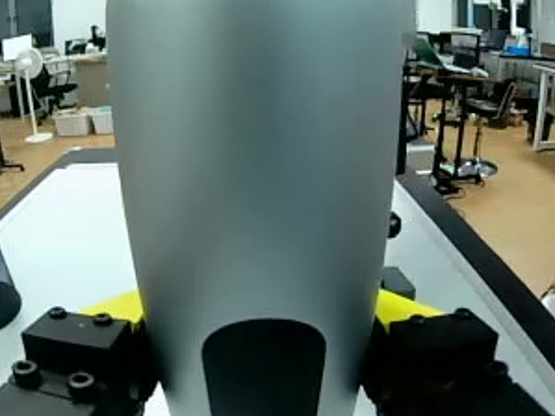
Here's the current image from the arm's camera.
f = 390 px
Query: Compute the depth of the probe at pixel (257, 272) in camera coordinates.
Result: 72 mm.
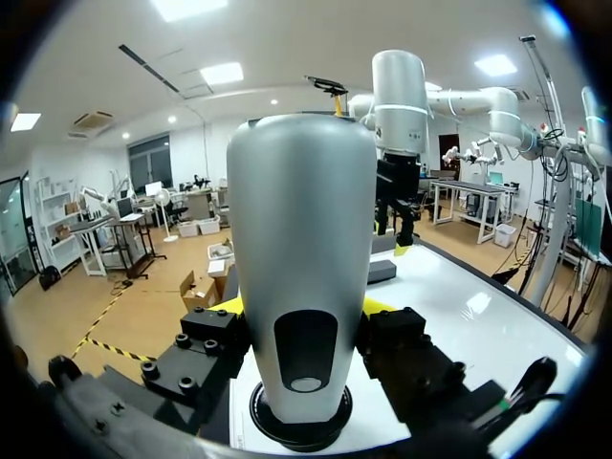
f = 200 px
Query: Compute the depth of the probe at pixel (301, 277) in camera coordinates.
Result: 67 mm.
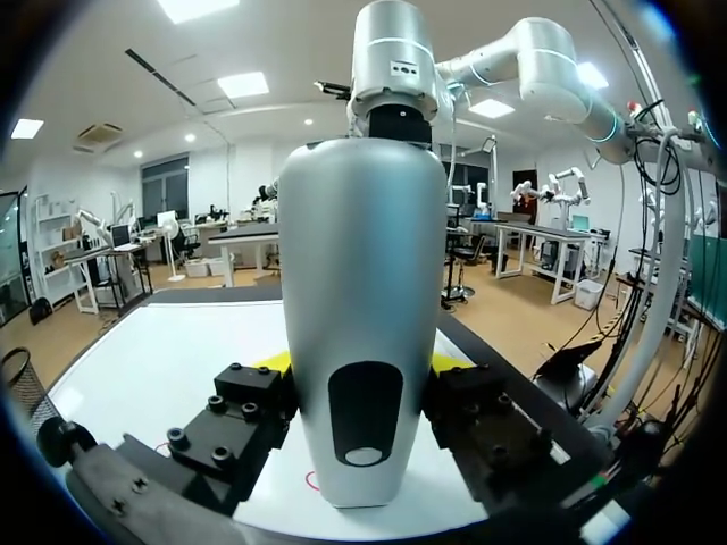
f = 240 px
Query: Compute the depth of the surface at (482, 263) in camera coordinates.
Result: 3774 mm.
